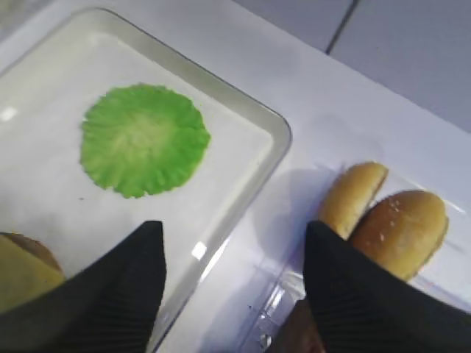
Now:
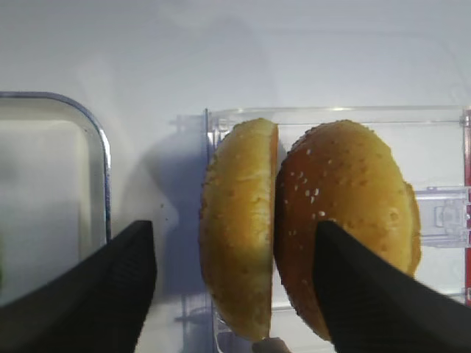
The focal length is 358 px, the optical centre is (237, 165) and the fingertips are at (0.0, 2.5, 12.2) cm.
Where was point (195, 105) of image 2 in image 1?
[332, 161]
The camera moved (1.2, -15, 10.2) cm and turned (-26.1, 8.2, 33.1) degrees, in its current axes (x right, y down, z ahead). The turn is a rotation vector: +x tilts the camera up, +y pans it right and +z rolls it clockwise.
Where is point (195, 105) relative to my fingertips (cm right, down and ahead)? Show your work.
Match in image 1: (332, 161)
Lens distortion: small
With the camera's turn undone = (332, 161) rotated by (26.1, -8.2, -33.1) degrees = (221, -49)
Shift in y = -49 − 105 = -154 px
Pixels from centre = -49 − 165 = -214 px
Depth = (focal length × move down − pixels from centre × move ahead) / shift = (358 × (-15) − (-214) × 10.2) / (-154) = (-5370 − (-2182.8)) / (-154) = -3187.2 / (-154) = 20.7 cm
Right of the camera = (x − centre x) × depth / focal length = (195 − 237) × 20.7 / 358 = -2.4 cm
Down from the camera = (y − centre y) × depth / focal length = (105 − 165) × 20.7 / 358 = -3.5 cm
From the fingertips = (right, down, depth) − fingertips = (-2.4, -3.5, 20.7) − (0.0, 2.5, 12.2) = (-2.4, -6.0, 8.5) cm
Between the fingers? no
